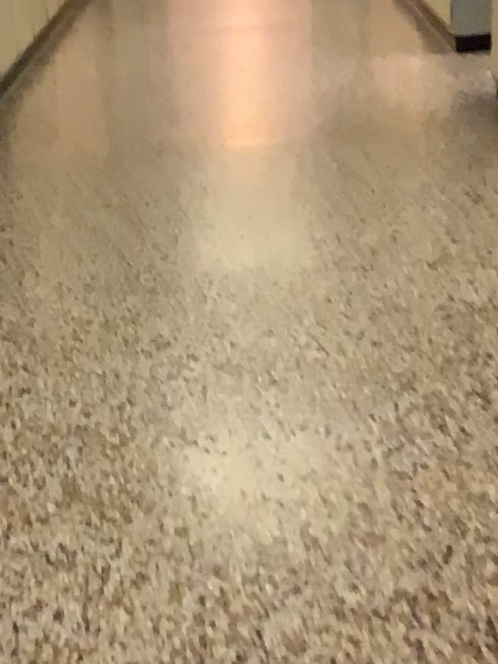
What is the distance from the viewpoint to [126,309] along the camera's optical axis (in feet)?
12.7

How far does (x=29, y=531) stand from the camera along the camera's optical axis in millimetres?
2715

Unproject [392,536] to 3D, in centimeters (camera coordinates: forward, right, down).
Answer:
(261, 31, 44)

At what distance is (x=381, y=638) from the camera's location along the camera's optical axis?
7.54ft

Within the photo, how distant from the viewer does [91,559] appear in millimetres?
2600

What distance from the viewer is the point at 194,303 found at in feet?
12.7

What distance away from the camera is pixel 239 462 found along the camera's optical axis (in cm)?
295

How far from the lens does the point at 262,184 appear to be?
16.4ft

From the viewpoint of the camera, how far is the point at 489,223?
4.42 meters

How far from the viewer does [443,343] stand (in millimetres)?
3502
